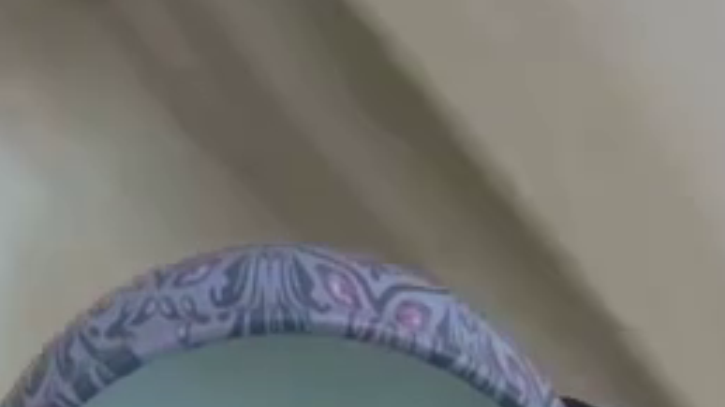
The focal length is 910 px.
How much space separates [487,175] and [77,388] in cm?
16.5

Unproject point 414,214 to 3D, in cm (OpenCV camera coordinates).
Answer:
(1.1, 0.3, 22.6)

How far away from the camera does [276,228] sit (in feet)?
0.71

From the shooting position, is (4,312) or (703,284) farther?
(703,284)

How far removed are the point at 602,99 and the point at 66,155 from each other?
0.12 meters

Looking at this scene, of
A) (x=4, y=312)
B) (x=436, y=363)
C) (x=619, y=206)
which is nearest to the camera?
(x=436, y=363)

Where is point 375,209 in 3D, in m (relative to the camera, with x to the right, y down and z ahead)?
(0.002, 0.002, 0.224)

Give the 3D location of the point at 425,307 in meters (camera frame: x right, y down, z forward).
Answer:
(0.005, 0.009, 0.079)

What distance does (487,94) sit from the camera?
0.23m

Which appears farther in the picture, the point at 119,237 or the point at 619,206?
the point at 619,206

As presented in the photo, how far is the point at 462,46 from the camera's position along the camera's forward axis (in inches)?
8.78

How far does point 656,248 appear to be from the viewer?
23.4 centimetres

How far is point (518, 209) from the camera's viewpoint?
229 mm

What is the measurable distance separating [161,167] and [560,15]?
97mm

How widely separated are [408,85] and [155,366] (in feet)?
0.51

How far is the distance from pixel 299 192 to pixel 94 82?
0.05m

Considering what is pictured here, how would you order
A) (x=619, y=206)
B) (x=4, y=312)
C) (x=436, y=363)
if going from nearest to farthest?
(x=436, y=363), (x=4, y=312), (x=619, y=206)

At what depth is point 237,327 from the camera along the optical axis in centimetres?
7.2

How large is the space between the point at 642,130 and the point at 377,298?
0.17 meters

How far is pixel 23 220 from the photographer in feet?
0.68

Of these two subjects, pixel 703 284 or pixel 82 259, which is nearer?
pixel 82 259

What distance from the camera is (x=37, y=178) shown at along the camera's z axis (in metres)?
0.21

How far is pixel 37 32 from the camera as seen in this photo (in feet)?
0.68
